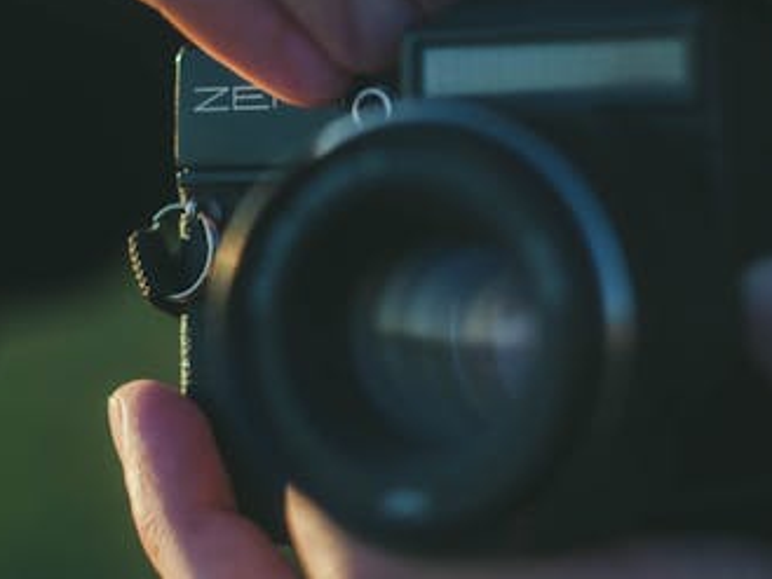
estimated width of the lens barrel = 6 cm
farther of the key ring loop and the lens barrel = The key ring loop
